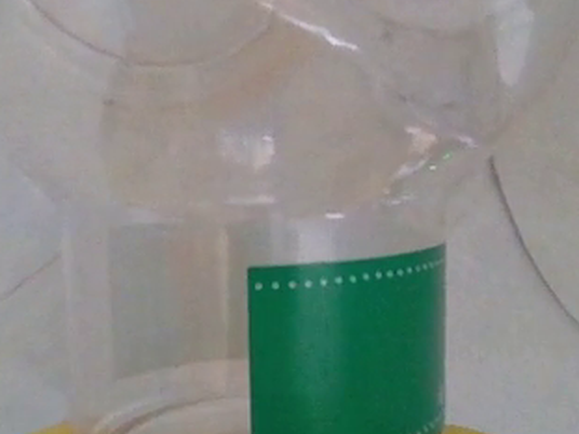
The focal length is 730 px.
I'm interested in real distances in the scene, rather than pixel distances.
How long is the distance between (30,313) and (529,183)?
0.460ft

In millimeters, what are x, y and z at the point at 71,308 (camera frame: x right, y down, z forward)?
(-48, 20, 158)

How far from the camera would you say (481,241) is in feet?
0.677

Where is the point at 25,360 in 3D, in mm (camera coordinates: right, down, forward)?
(-58, 31, 158)

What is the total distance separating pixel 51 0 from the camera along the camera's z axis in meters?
0.158

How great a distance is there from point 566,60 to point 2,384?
17.7cm

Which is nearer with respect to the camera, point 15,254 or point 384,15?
point 15,254

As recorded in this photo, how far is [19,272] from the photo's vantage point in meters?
0.156

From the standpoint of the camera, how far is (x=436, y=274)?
82mm

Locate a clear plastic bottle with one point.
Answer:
[270,118]

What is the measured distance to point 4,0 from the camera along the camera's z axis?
0.506ft

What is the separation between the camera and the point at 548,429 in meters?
0.219

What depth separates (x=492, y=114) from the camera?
0.683 feet

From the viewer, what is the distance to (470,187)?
0.205 metres

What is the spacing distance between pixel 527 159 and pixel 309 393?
0.158m

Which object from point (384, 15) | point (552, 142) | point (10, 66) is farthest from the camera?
point (552, 142)
